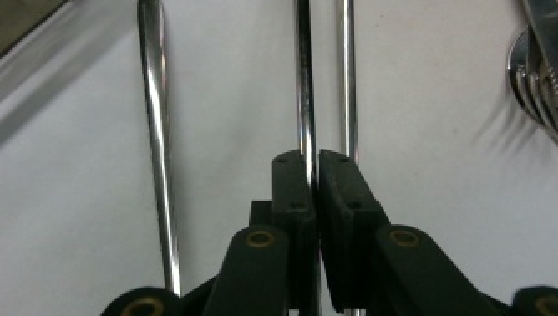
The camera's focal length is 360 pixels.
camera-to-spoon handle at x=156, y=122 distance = 14.2 centimetres
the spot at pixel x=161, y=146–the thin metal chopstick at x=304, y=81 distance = 6.4 centimetres
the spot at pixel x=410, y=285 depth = 5.7 centimetres
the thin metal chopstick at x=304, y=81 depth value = 15.1 centimetres
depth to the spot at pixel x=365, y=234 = 7.5 centimetres
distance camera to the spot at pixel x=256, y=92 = 15.0 centimetres
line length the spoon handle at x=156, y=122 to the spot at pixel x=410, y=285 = 11.5 centimetres
